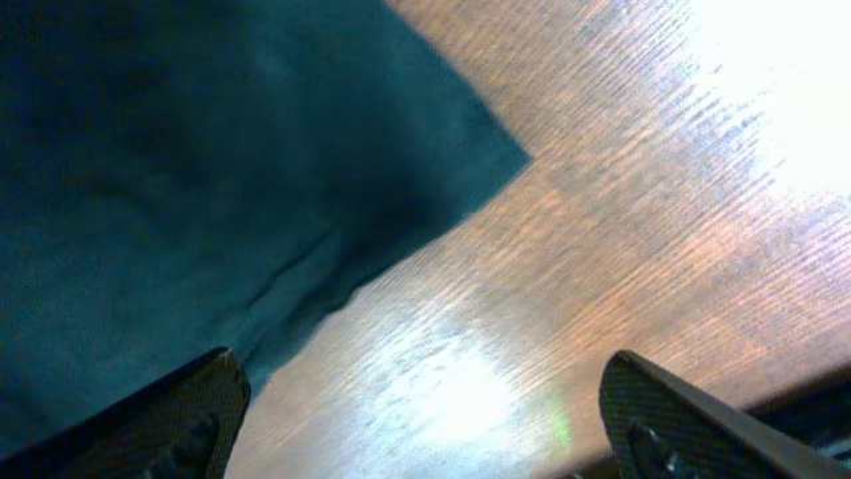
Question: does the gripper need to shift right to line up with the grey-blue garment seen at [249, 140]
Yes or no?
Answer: No.

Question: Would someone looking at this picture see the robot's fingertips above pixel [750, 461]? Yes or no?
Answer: Yes.

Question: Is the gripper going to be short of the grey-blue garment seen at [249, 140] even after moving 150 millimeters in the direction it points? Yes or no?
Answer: No.

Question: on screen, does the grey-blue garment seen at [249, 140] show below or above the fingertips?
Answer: Above.

